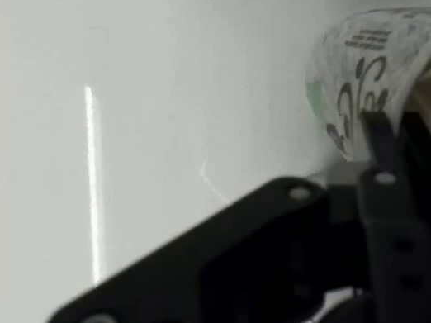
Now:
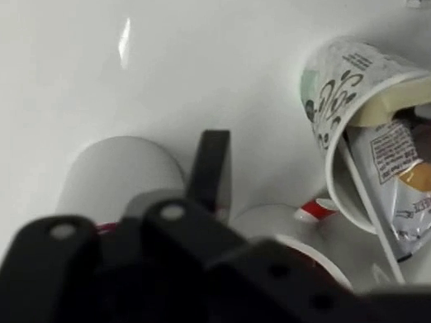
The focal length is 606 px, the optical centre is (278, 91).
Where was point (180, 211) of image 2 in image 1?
on the gripper
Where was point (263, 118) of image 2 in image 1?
hidden
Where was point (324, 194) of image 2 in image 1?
out of view
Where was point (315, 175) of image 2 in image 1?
out of view
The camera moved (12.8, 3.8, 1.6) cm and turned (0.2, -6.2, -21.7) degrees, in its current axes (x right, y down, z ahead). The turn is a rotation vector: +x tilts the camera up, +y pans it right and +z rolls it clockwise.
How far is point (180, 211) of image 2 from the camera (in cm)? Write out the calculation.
Same point in image 1: it moves with the camera, so can't triangulate
Depth ≈ 11.5 cm
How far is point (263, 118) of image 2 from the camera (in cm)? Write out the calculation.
Same point in image 1: hidden, so can't triangulate
Depth ≈ 39.5 cm
